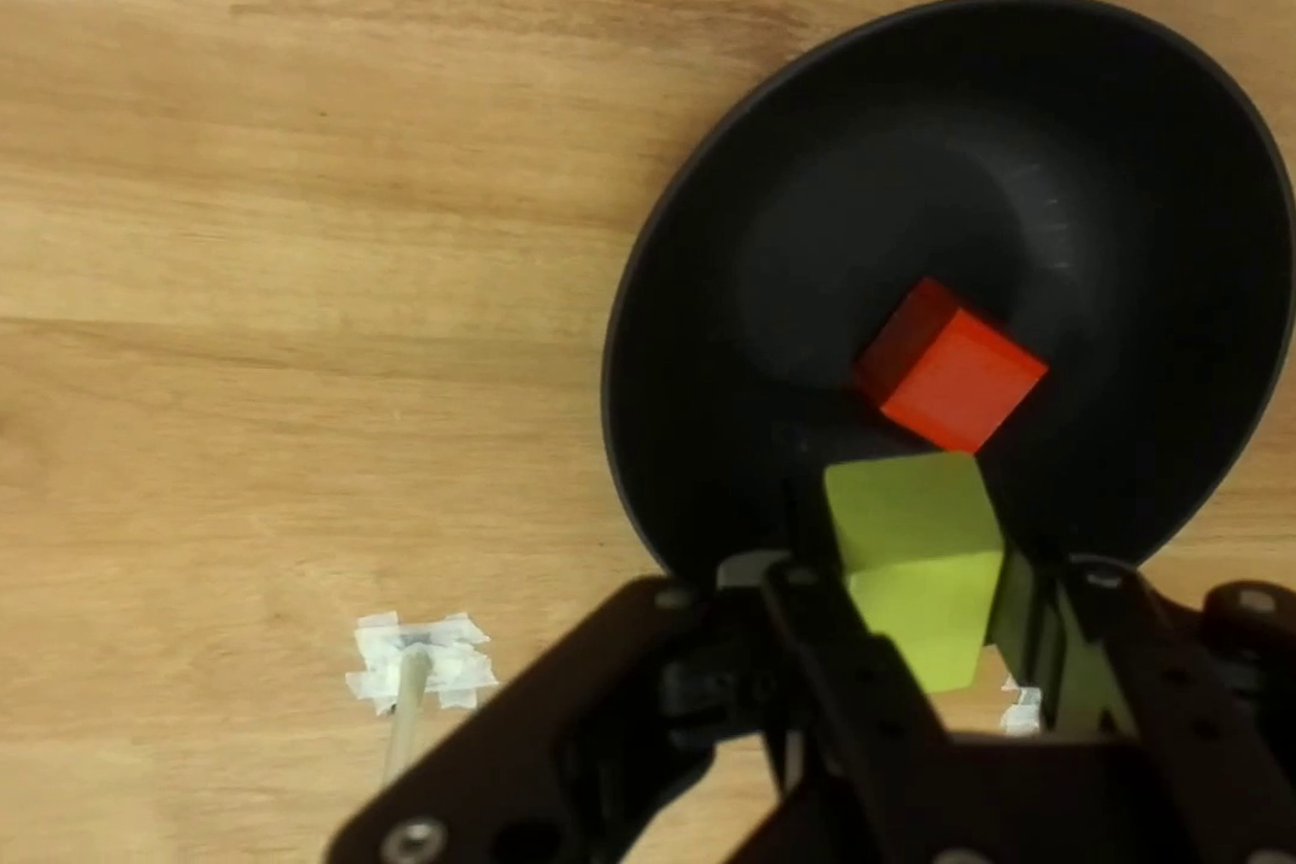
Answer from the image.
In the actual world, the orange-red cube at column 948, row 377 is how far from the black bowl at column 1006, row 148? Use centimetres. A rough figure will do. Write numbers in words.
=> six centimetres
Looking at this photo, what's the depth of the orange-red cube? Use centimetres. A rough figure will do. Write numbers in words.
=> twenty-five centimetres
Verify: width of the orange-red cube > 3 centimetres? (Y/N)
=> Y
